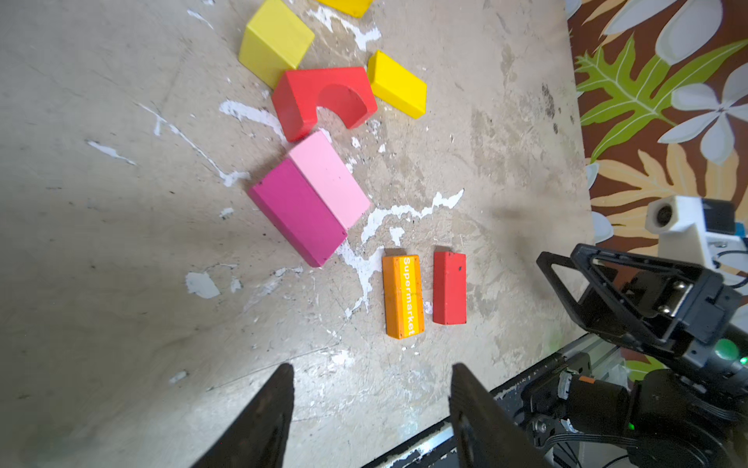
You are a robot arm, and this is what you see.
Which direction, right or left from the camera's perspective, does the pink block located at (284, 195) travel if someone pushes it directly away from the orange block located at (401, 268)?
left
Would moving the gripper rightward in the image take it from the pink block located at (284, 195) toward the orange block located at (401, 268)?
yes
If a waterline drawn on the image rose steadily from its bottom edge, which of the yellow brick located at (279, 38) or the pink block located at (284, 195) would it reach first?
the pink block
